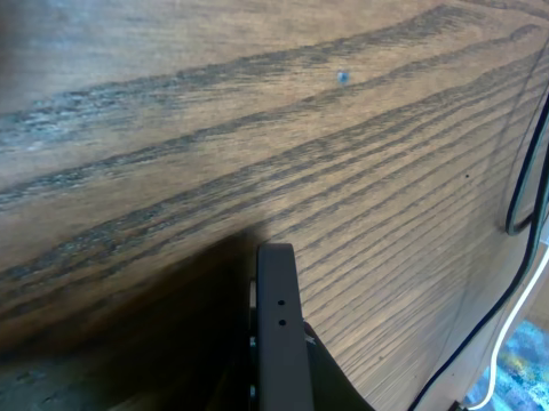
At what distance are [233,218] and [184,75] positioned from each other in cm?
3.2

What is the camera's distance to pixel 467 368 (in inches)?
18.43

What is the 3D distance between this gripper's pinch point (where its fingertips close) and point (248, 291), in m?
0.013

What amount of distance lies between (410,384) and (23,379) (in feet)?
0.896

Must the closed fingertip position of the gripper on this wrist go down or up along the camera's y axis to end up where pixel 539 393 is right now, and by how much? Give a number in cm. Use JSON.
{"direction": "down", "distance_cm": 41.0}

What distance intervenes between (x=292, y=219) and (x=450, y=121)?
0.079 metres

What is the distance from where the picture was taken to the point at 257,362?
6.6 cm

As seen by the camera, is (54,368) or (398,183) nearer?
(54,368)

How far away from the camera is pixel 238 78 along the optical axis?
0.067 metres

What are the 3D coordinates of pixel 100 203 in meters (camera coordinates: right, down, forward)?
(-0.028, 0.000, 0.059)

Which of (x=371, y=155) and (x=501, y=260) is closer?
(x=371, y=155)

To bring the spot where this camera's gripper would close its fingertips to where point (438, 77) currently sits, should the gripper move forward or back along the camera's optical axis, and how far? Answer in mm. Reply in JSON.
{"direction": "forward", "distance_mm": 22}

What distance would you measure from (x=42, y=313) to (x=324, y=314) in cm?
9.0

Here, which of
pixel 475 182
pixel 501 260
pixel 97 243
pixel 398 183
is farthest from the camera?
pixel 501 260

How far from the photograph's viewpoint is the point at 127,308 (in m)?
0.071

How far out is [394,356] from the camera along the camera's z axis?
0.212m

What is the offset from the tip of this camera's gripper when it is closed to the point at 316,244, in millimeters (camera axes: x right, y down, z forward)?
(14, -22, 12)

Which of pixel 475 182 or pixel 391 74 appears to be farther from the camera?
pixel 475 182

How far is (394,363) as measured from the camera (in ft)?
0.715

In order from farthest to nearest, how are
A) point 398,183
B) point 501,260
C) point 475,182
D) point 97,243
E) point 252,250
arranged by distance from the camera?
point 501,260 → point 475,182 → point 398,183 → point 252,250 → point 97,243

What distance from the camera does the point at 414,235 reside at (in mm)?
157

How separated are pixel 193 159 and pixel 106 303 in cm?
3.1

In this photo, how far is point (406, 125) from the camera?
0.377 ft

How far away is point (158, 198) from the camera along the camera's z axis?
0.066 meters

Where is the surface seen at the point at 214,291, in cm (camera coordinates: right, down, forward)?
(-1.4, 2.0, 8.6)

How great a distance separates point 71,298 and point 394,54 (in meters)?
0.092

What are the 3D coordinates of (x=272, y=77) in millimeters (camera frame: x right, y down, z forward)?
(0, -25, 73)
